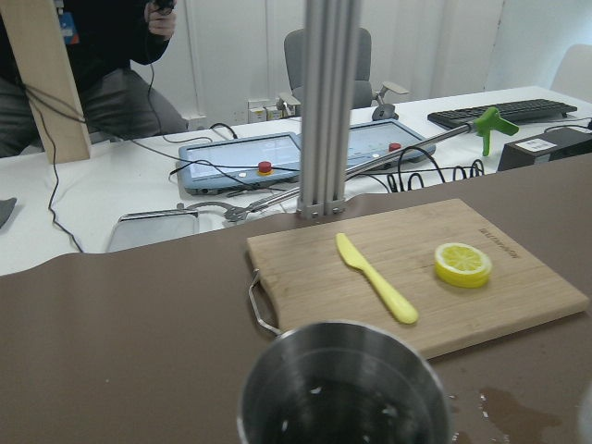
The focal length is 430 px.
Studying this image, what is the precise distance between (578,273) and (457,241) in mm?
146

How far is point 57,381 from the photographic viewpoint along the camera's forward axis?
40.2cm

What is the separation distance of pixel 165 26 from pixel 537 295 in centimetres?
110.5

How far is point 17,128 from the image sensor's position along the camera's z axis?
121.3 centimetres

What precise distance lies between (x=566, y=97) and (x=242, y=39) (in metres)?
1.592

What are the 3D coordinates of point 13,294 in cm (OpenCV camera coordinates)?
(-33.2, 8.2, 50.2)

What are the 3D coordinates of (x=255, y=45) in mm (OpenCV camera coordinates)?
(-225, -986, 2373)

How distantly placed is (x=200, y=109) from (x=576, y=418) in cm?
237.0

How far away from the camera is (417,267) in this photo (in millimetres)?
514

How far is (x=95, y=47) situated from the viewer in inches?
50.45

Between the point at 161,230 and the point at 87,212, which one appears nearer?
the point at 161,230

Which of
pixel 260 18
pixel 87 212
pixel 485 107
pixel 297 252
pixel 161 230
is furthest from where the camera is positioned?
pixel 260 18

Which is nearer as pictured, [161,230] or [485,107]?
[161,230]

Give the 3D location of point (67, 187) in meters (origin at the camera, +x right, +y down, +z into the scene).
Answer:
(-0.512, -0.083, 0.959)

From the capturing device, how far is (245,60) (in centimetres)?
239.7

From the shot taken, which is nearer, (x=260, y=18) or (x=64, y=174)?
(x=64, y=174)

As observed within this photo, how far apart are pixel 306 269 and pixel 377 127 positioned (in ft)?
2.479

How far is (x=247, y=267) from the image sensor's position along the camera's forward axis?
1.779ft

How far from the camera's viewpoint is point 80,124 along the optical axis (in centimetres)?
103.5

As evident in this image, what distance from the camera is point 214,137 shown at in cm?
117.5

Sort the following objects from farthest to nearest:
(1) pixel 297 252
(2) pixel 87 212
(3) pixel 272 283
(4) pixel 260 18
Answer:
(4) pixel 260 18 > (2) pixel 87 212 > (1) pixel 297 252 > (3) pixel 272 283

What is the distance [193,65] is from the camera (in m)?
2.308

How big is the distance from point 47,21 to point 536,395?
1087 mm
